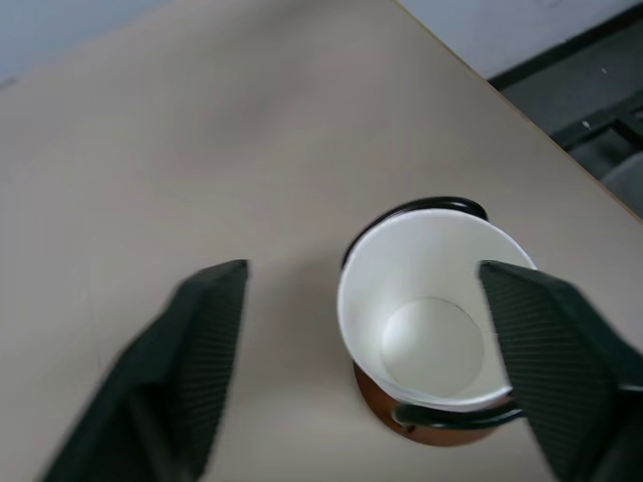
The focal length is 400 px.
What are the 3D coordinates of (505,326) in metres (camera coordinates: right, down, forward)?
(0.043, 0.020, 0.093)

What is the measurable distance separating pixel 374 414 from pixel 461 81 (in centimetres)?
28.7

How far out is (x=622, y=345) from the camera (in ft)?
0.207

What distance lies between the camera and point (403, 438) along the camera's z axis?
0.238m

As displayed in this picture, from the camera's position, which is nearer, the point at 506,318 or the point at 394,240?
the point at 506,318

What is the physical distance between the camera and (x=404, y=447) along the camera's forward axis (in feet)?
0.777

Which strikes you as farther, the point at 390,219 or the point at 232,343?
the point at 390,219

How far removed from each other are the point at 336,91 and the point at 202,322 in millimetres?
336

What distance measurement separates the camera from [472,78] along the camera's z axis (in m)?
0.350

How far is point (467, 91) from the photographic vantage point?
1.128 feet

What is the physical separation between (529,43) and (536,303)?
3.728ft

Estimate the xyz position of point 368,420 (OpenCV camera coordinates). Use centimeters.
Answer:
(2.8, 11.0, 24.5)

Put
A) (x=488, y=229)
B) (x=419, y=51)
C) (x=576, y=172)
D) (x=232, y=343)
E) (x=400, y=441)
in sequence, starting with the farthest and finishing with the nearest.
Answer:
(x=419, y=51)
(x=576, y=172)
(x=400, y=441)
(x=488, y=229)
(x=232, y=343)

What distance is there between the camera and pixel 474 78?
1.146 ft

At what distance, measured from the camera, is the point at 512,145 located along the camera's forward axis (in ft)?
1.033

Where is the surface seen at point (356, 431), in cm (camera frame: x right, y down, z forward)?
(2.1, 11.6, 24.4)

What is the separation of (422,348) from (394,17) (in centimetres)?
33.1

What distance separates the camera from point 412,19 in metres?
0.393

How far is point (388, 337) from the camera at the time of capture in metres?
0.258

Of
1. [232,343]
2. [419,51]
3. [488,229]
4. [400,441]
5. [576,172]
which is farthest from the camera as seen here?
[419,51]

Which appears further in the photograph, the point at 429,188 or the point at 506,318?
the point at 429,188

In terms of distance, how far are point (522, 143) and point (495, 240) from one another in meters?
0.187
